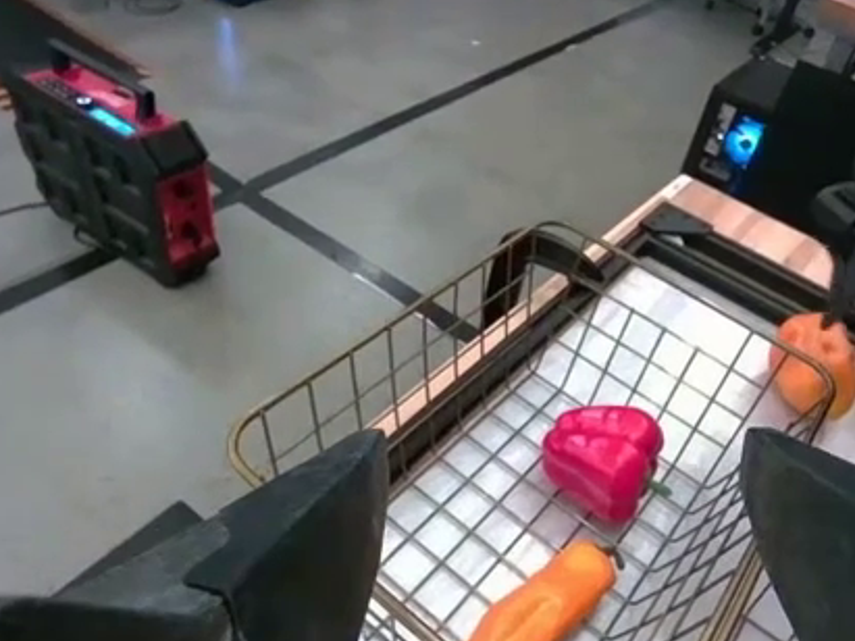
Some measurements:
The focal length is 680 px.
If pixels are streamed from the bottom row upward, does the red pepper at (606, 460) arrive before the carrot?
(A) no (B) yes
A

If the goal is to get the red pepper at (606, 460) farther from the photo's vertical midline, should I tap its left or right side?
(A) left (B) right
A

